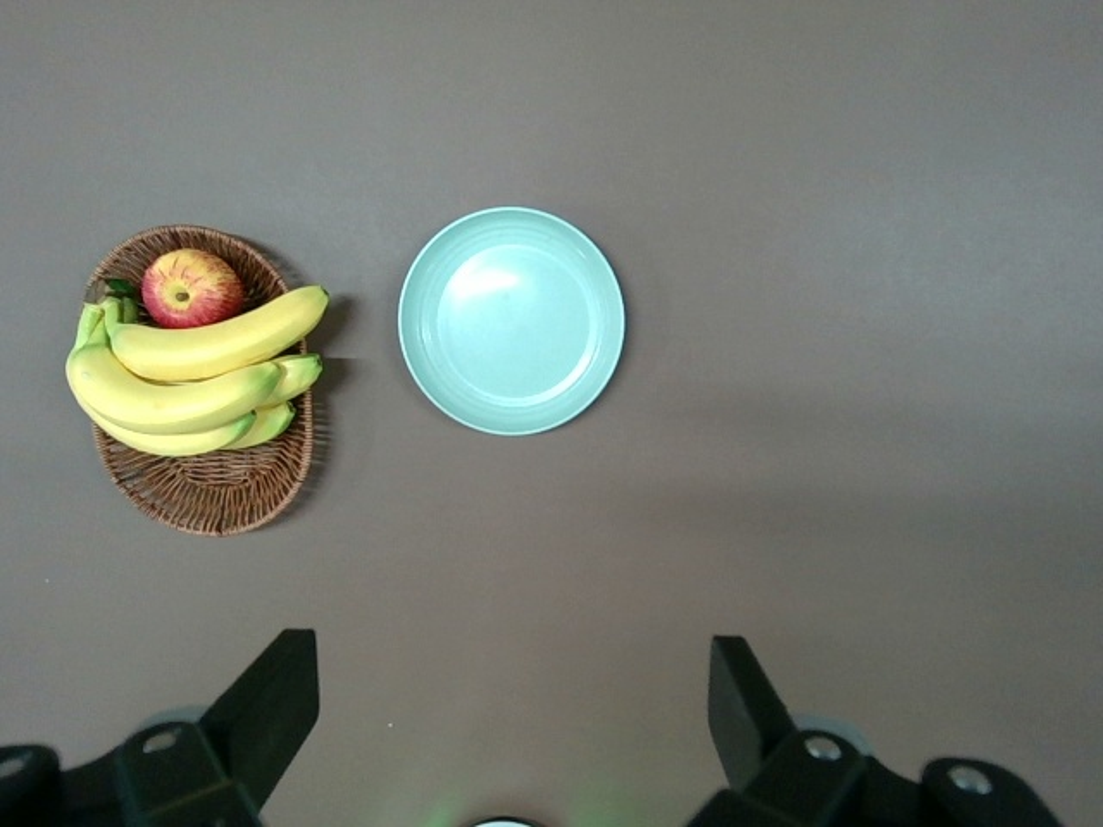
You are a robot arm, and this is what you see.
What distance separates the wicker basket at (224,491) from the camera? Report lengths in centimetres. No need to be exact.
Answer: 63
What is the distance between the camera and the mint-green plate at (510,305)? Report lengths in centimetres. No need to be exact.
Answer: 60
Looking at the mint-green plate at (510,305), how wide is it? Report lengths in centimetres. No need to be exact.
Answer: 20
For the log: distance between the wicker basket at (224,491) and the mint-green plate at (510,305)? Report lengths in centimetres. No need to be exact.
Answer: 33
